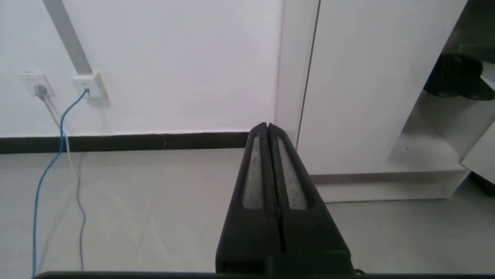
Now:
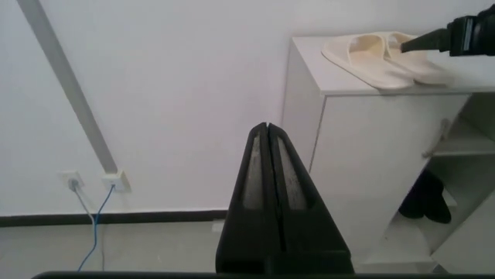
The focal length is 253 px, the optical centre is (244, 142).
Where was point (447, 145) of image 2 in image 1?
out of view
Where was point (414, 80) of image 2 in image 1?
out of view
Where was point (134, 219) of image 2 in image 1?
[115, 146]
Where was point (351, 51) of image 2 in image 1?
out of view
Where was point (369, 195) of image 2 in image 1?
[393, 29]
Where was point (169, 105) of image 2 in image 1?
out of view
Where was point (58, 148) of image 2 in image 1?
[19, 35]
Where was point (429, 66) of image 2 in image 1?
out of view
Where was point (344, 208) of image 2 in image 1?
[361, 54]
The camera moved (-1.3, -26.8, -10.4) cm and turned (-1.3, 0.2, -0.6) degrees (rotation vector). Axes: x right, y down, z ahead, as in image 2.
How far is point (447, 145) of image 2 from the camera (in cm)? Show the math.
Same point in image 1: out of view, so can't triangulate
Depth ≈ 50.3 cm
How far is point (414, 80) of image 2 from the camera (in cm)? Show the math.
Same point in image 1: out of view, so can't triangulate
Depth ≈ 32.9 cm
